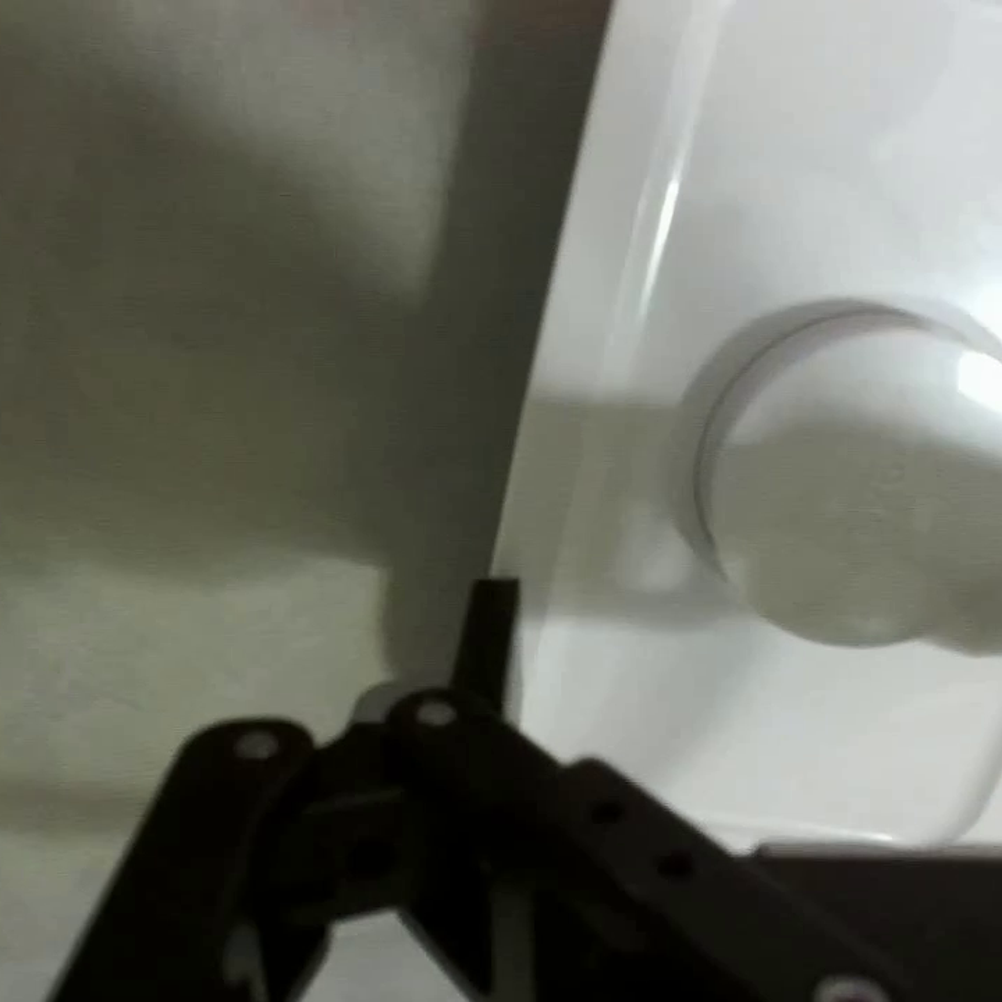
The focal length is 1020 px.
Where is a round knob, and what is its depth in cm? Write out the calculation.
Location: (871, 464)
Edge pixels: (867, 644), (877, 313)
Span in the image = sqrt((877 - 867)**2 + (644 - 313)**2) = 331 px
Physical span ~ 5.4 cm
Depth = focal length * physical span / span in the image = 1020 * 5.4 / 331 = 16.6 cm
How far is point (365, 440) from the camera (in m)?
0.183
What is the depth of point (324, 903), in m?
0.112
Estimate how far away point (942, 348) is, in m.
0.152
